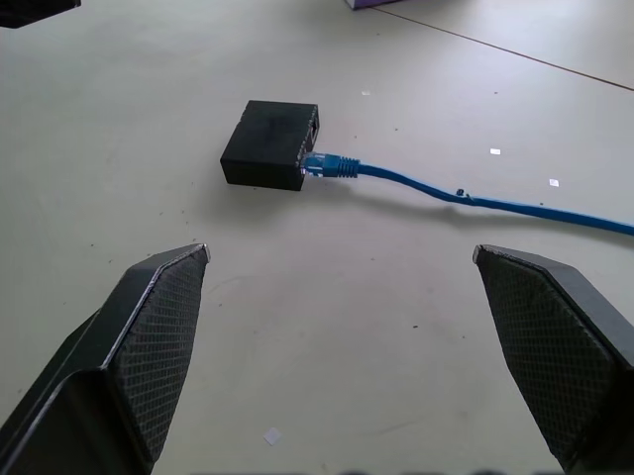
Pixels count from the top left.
[request] Is point x=385, y=381 nearer the camera than point x=121, y=459, or is it the reverse? Format: JSON
[reply] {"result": "point x=121, y=459"}
[request] Is point x=393, y=129 nearer the camera than point x=434, y=35, or is it the reverse? Format: JSON
[reply] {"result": "point x=393, y=129"}
[request] Is point x=182, y=181 nearer the camera than point x=306, y=240, or is it the reverse? Format: JSON
[reply] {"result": "point x=306, y=240"}
[request] How far away does point x=190, y=203 sit from the point where this was shot, in centimeters? No need to be exact. Format: JSON
[reply] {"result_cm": 22}
